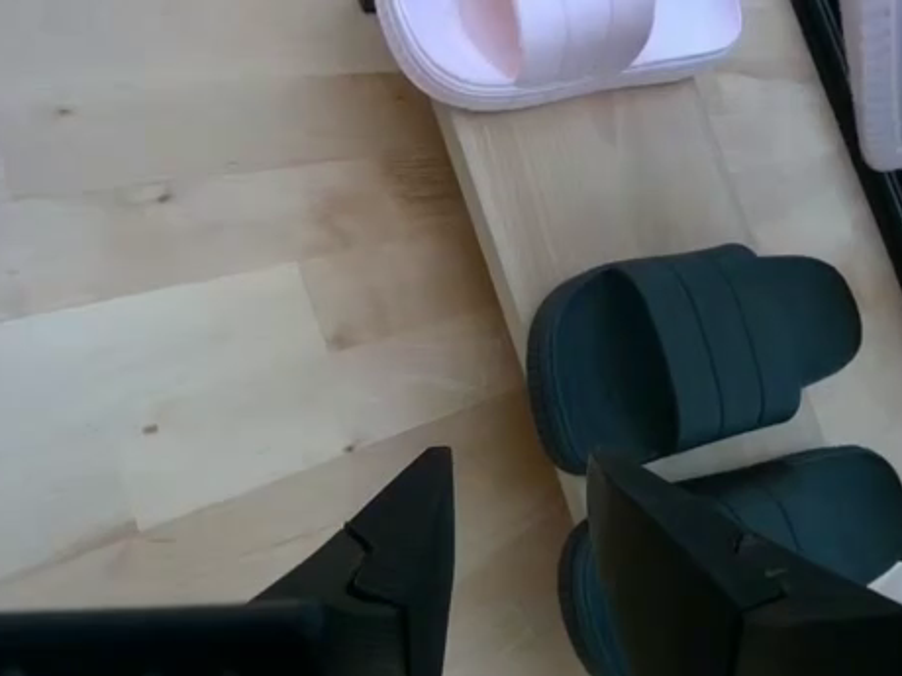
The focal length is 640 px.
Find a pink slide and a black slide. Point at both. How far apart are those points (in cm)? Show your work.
Pink slide: at (501, 55), depth ≈ 28.4 cm
Black slide: at (683, 341), depth ≈ 27.6 cm
Gap across the image ≈ 15.1 cm
Depth gap = 28.4 − 27.6 = 0.8 cm
Total distance = √(gap across the image² + depth gap²) = √(15.1² + 0.8²) = 15.1 cm
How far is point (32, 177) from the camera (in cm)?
25.2
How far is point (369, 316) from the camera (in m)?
0.311
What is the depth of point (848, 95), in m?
0.565
